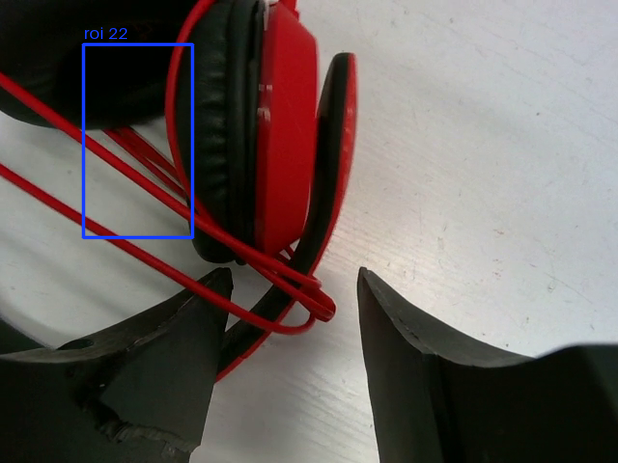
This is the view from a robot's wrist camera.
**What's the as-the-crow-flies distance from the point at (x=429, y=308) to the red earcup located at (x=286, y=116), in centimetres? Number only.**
12.7

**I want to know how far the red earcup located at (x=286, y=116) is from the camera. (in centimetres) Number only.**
10.3

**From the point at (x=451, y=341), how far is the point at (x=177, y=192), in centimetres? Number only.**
13.6

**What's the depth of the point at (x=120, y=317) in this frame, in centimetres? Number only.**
16.8

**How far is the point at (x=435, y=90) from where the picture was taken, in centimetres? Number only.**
19.3

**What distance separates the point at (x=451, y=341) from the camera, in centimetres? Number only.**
7.9

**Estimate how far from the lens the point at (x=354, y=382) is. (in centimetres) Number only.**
18.0

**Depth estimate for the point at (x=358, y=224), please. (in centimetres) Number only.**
18.4

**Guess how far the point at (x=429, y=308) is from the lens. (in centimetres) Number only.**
18.7

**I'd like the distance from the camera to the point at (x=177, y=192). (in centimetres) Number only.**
17.2

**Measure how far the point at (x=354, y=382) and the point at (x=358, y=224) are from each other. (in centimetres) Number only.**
7.6

